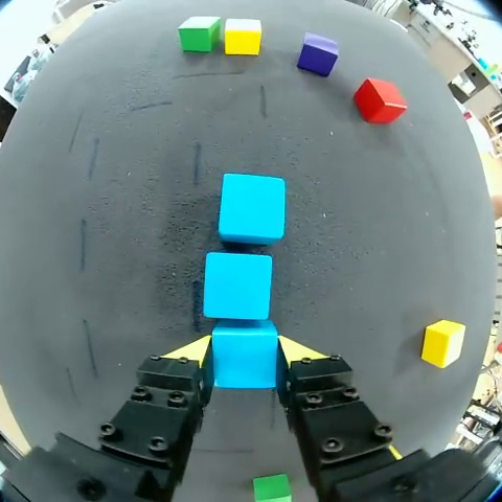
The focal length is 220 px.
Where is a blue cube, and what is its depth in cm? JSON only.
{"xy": [251, 199], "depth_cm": 10.0}
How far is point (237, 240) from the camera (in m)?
0.106
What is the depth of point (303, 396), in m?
0.062
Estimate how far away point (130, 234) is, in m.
0.126
